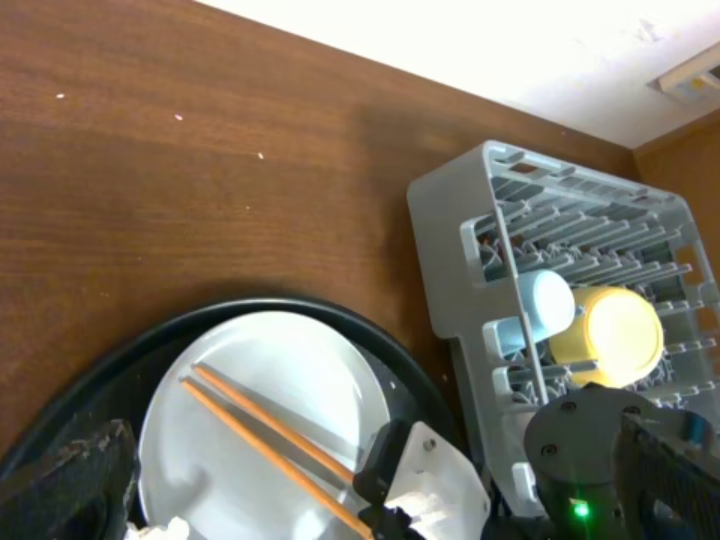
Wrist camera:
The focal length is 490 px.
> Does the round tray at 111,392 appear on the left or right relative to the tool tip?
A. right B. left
B.
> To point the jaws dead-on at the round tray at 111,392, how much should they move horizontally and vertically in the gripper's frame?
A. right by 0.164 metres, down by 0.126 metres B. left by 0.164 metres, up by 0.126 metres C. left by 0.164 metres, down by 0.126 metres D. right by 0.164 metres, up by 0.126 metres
C.
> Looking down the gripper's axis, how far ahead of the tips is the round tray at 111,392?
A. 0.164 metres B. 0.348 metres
A.
